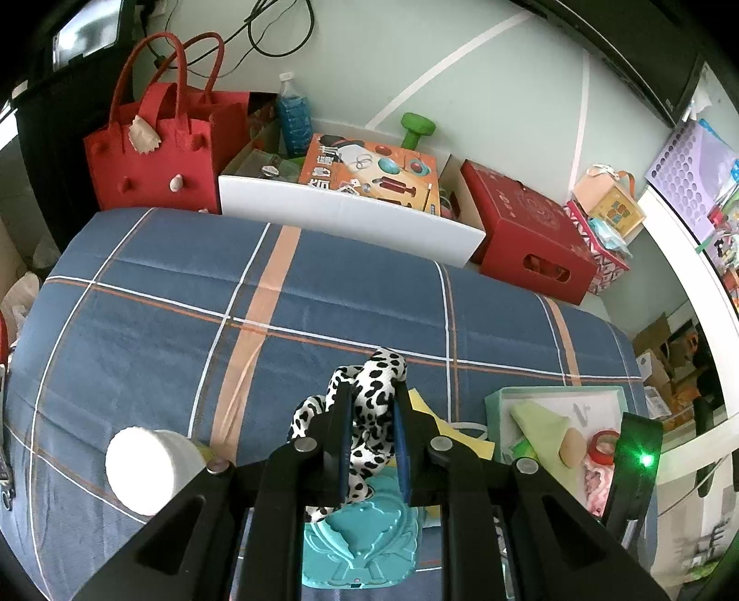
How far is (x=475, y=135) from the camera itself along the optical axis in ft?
1.709

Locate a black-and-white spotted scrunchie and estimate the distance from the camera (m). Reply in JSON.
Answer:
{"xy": [377, 379], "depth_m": 0.112}

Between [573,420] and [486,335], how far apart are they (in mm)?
179

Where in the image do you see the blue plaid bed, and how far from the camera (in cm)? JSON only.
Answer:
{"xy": [185, 296], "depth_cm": 25.5}

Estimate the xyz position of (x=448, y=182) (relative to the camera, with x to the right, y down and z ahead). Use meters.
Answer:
(0.181, -0.303, 0.566)

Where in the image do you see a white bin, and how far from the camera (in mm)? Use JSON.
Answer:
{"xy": [342, 217], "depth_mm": 377}

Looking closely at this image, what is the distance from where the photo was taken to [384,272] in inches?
13.58

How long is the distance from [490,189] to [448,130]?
17.9 cm

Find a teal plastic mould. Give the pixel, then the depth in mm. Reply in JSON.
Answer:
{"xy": [360, 546], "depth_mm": 118}

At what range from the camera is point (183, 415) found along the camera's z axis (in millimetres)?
198

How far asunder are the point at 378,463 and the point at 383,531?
0.057 metres

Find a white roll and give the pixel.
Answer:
(143, 469)

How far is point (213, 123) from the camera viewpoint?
0.265 metres

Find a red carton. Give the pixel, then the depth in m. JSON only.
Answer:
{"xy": [531, 231], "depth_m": 0.449}

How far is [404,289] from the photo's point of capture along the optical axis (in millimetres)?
339

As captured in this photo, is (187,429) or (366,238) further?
(366,238)

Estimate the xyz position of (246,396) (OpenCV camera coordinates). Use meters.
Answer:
(-0.105, 0.068, 0.225)

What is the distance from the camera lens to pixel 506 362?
12.55 inches

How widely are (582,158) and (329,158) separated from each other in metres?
0.657

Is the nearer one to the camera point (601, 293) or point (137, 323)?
point (137, 323)

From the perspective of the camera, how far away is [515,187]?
22.02 inches

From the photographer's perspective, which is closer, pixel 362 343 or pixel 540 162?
pixel 362 343

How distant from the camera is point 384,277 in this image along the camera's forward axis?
0.341 m
